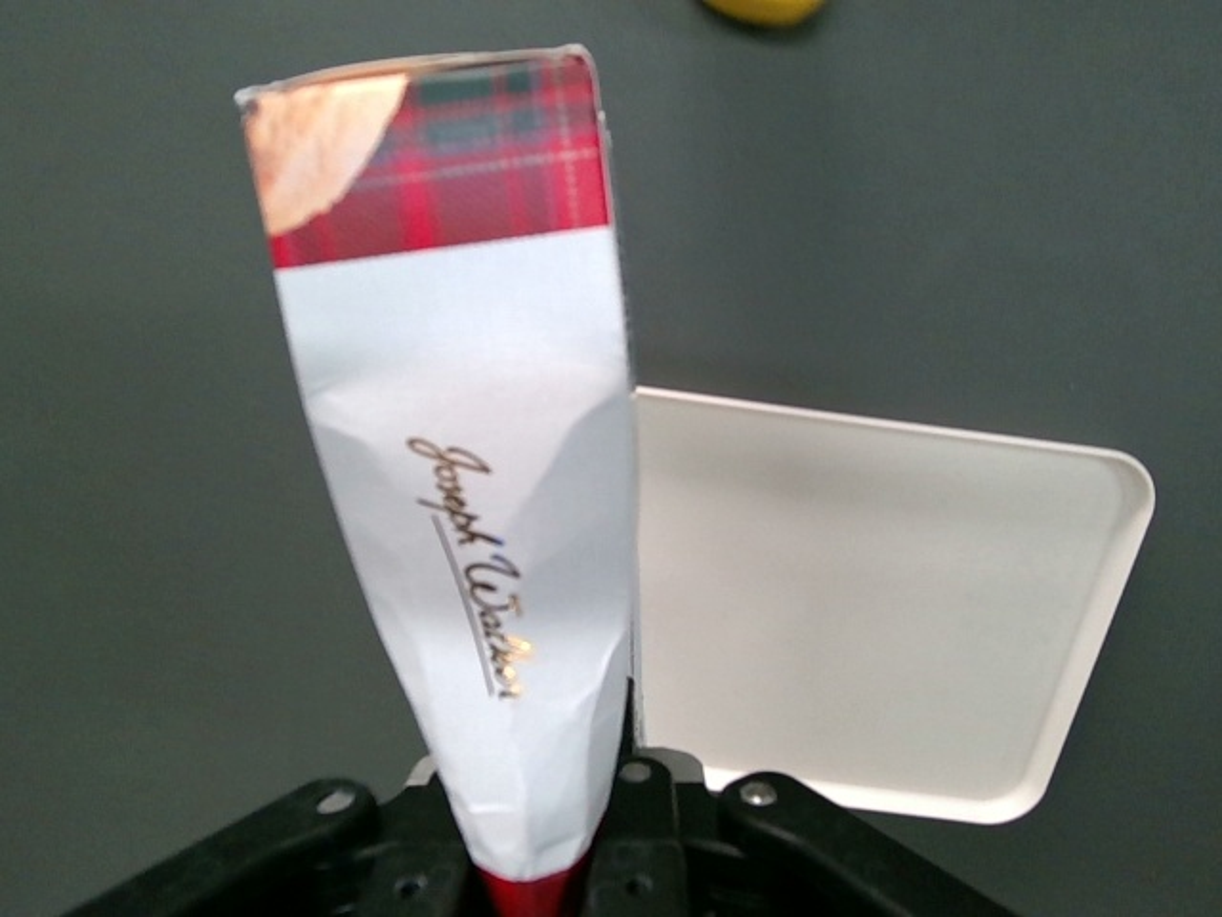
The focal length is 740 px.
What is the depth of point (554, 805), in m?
0.092
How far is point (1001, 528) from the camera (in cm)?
45.0
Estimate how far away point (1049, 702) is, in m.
0.484
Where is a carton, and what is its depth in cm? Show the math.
Location: (468, 518)
Edges: (336, 515), (634, 451)
Size in the image = √((634 - 336)² + (515 - 451)²) = 305 px
True size ≈ 3.6 cm
Depth = focal length × true size / size in the image = 740 × 3.6 / 305 = 8.7 cm
